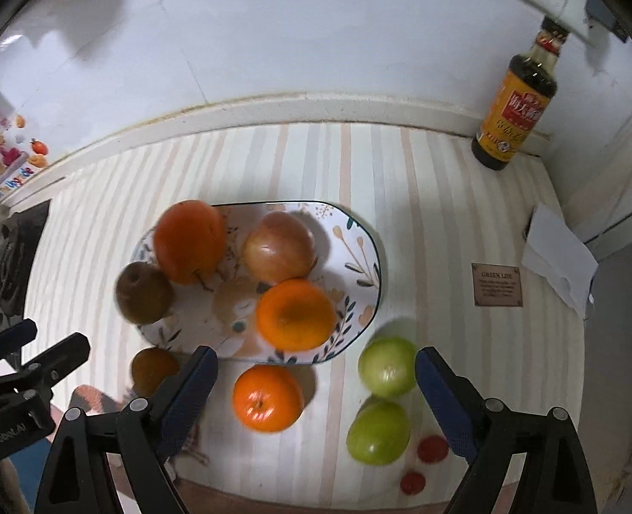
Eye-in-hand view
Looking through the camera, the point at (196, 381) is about 8.4 cm away.
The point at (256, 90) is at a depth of 29.9 cm.
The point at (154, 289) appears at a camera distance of 21.2 cm.
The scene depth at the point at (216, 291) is 25.6 cm.
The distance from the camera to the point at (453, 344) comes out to 22.9 cm.
